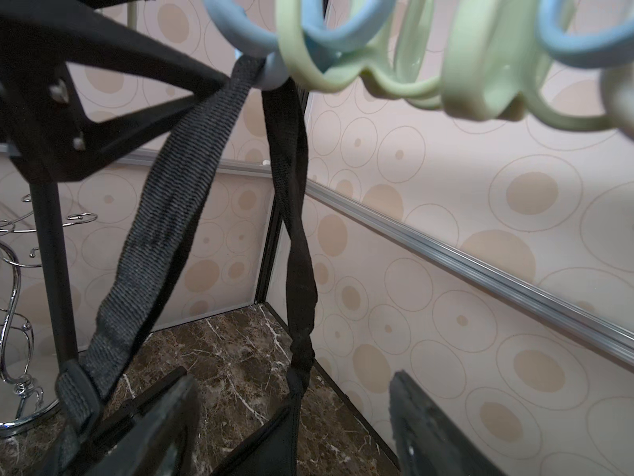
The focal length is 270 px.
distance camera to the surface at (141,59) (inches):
3.4
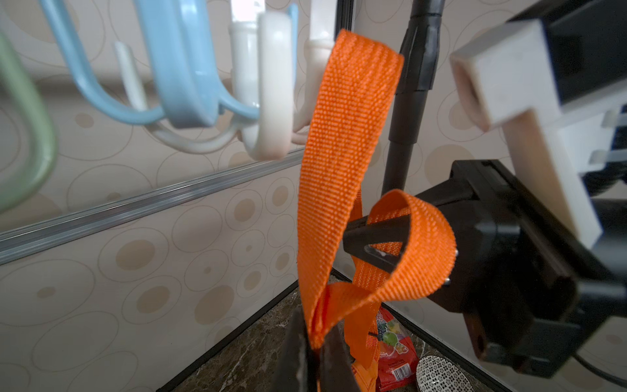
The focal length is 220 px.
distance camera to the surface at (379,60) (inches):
2.7
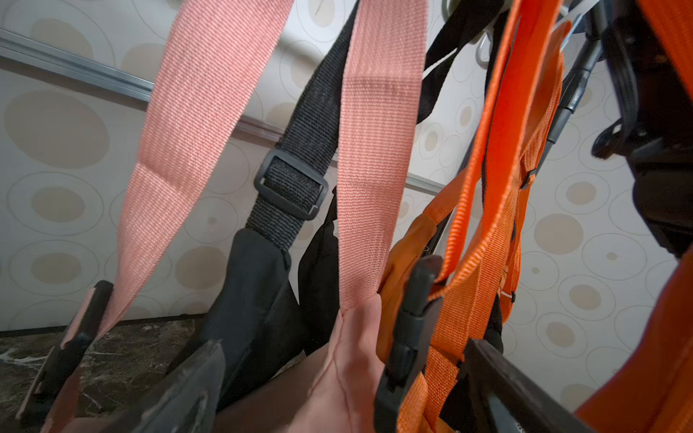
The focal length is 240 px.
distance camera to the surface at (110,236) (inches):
17.4
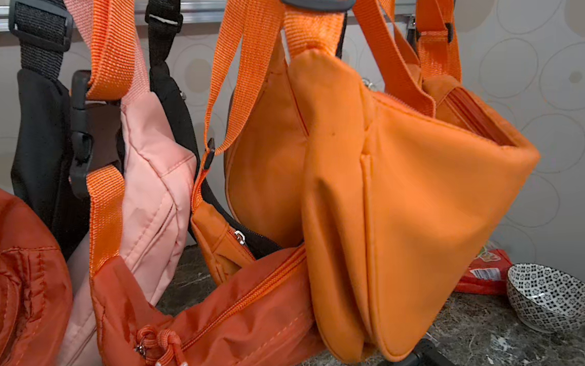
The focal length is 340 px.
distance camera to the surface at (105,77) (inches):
6.7
